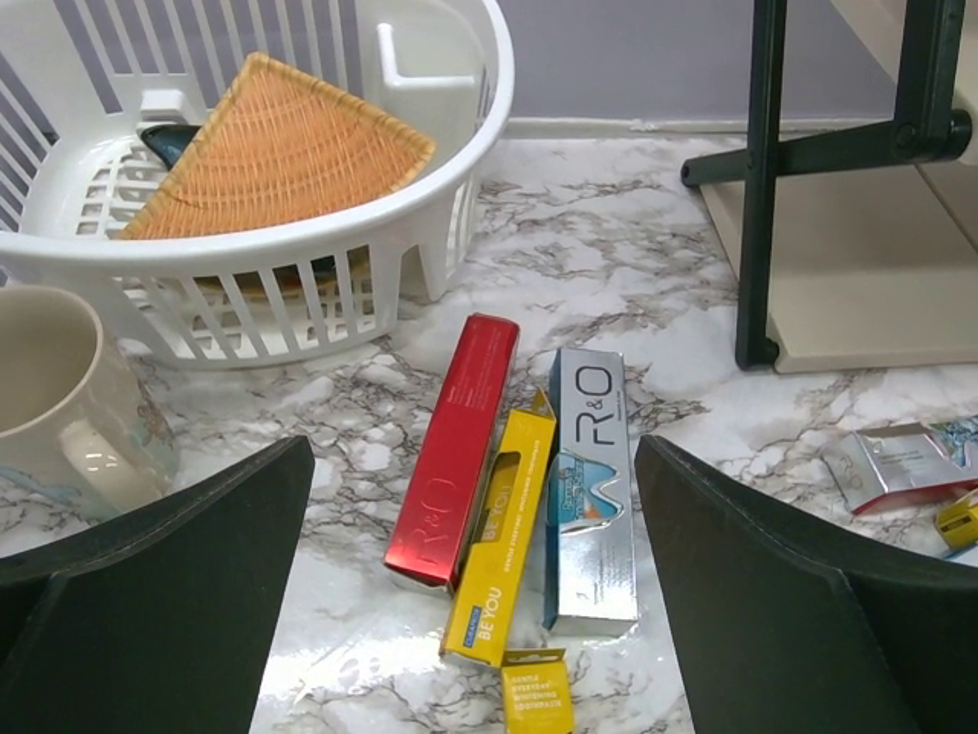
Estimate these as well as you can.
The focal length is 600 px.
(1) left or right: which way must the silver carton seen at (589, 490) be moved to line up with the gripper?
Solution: left
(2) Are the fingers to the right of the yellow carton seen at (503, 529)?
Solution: no
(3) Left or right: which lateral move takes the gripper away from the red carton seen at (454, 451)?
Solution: right
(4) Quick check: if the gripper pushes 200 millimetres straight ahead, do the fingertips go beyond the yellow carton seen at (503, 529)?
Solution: yes
